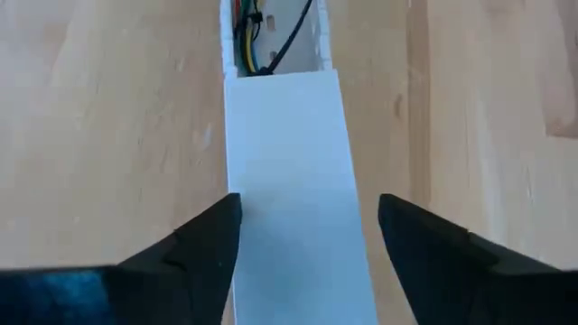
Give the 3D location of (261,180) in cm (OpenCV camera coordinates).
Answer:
(-0.9, 0.6, 10.3)

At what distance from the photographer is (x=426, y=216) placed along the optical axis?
87 mm

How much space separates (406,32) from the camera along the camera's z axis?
0.642 feet

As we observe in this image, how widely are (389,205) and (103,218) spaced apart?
14.2cm

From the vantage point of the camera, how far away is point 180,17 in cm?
18.9

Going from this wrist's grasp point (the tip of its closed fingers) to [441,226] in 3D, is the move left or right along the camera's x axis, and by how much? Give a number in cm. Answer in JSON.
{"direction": "right", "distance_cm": 3.2}

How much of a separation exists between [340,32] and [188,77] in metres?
0.10

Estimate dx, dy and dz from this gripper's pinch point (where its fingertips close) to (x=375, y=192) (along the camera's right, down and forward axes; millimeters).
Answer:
(39, -2, 56)

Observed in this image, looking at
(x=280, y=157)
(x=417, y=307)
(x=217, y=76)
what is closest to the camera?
(x=417, y=307)

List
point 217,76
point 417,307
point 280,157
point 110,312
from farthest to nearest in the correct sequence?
point 217,76 > point 280,157 > point 417,307 > point 110,312

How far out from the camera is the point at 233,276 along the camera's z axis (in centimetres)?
9.5

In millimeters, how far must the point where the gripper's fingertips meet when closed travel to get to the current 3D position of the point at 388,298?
78

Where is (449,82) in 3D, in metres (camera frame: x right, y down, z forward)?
(0.104, -0.052, 0.187)

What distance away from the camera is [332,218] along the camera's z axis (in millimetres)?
99

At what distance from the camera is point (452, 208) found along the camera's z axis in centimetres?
16.5

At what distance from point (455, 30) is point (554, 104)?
0.257ft

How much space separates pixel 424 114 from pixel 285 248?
13.3 centimetres

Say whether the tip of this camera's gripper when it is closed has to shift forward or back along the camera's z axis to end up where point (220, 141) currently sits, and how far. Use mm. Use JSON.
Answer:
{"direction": "forward", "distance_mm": 58}

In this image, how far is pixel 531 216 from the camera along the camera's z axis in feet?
0.54

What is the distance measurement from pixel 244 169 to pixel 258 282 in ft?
0.12

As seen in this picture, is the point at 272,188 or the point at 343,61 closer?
the point at 272,188

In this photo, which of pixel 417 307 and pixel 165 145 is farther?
pixel 165 145

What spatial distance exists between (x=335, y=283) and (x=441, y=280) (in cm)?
3.2

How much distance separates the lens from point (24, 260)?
0.476 feet

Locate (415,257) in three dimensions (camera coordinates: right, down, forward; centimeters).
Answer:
(3.7, 2.7, 8.4)

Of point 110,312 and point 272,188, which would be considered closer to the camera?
point 110,312

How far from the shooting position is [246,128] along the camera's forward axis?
110 millimetres
